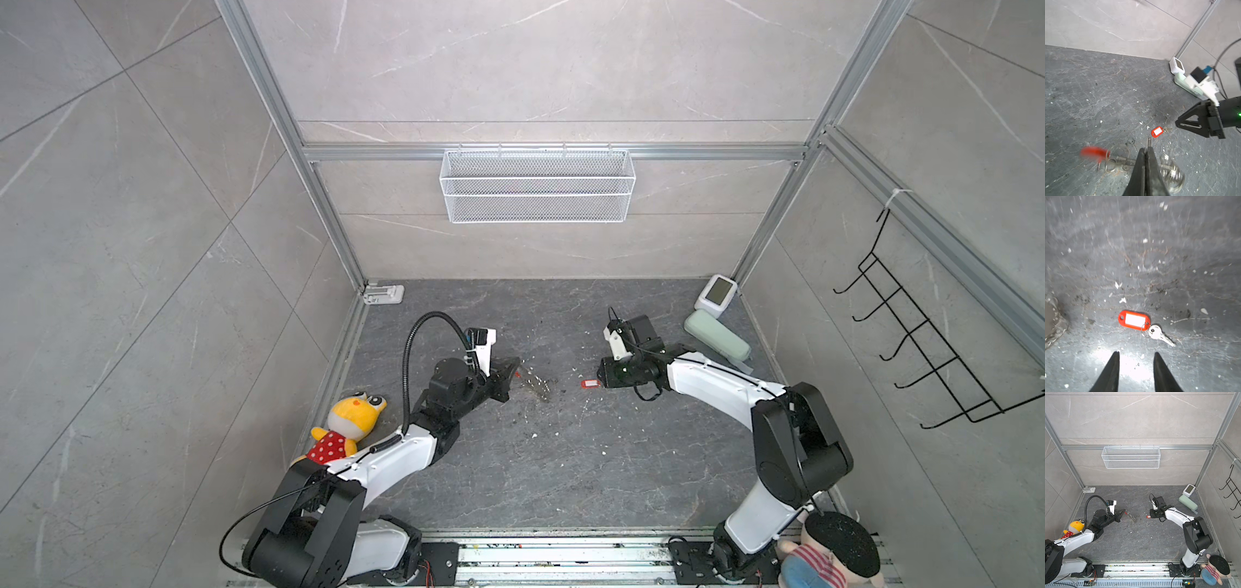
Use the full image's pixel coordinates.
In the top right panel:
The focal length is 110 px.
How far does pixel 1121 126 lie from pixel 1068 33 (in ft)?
1.149

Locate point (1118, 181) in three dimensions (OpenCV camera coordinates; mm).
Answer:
(-48, 152, 224)

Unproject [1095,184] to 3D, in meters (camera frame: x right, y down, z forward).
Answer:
(-0.085, 0.145, 0.208)

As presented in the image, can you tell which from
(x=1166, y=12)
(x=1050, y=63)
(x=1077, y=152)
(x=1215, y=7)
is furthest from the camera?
(x=1215, y=7)

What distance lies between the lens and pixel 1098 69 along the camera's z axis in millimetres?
391

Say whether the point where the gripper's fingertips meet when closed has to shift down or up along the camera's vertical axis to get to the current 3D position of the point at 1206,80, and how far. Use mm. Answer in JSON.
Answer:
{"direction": "up", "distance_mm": 84}

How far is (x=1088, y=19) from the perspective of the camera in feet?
1.233

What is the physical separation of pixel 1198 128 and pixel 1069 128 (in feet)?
0.929

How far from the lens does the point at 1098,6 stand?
36.3cm

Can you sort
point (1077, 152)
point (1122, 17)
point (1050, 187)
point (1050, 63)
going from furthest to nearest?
point (1122, 17) > point (1050, 63) > point (1077, 152) > point (1050, 187)

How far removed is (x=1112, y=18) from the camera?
1.345 ft

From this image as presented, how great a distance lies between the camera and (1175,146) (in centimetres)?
33.5

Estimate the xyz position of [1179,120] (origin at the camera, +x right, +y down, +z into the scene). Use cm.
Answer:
(9.6, 5.3, 28.5)

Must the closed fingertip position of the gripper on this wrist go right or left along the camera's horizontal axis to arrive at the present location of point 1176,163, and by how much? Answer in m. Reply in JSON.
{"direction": "right", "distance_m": 0.090}

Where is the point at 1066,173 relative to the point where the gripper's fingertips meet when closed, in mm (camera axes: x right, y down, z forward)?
(-133, 75, 103)

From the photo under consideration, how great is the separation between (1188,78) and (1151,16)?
15.15 inches

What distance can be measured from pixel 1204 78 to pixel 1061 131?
324 millimetres

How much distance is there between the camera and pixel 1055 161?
0.665 feet

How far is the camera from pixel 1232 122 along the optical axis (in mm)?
223

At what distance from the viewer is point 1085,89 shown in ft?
1.046

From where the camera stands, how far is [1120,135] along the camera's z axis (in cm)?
28.2

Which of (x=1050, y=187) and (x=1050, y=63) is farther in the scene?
(x=1050, y=63)

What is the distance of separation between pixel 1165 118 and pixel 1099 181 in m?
0.253

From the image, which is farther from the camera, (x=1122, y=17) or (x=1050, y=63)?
(x=1122, y=17)

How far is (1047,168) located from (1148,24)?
0.563 m

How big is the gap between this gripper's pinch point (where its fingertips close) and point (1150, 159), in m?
0.019

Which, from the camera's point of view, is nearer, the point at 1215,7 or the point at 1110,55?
the point at 1110,55
